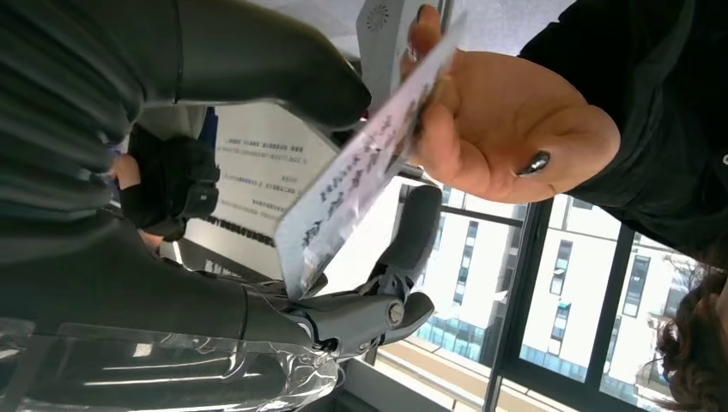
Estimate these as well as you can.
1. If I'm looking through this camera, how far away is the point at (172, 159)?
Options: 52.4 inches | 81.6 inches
81.6 inches
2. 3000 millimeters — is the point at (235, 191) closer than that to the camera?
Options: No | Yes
No
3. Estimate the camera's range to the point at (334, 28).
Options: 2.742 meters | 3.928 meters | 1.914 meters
2.742 meters
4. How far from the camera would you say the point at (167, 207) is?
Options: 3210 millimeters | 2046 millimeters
2046 millimeters
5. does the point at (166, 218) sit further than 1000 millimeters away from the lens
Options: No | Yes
Yes
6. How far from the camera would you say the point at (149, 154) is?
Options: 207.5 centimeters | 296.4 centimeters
207.5 centimeters
